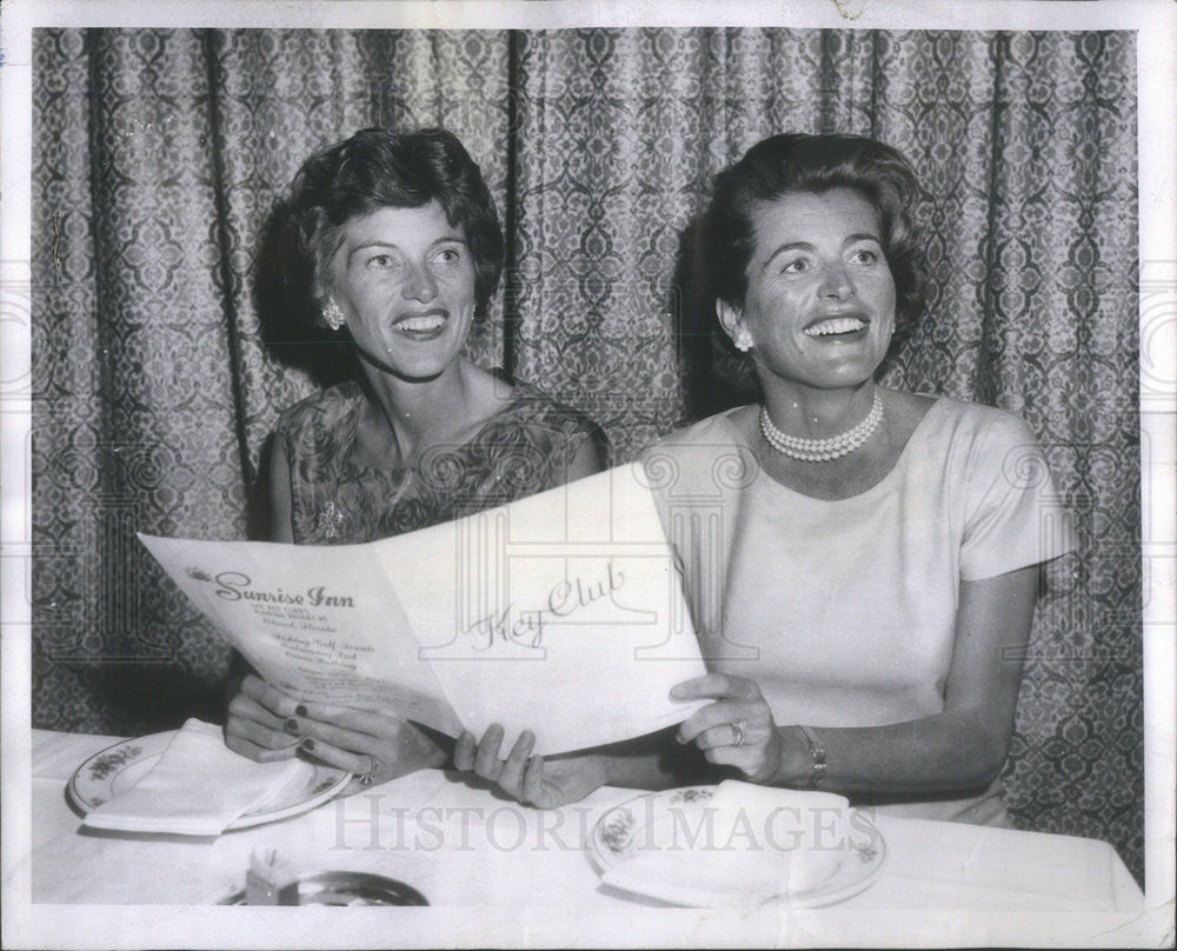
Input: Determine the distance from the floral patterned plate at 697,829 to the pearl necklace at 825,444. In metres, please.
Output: 0.36
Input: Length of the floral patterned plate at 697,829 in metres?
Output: 0.25
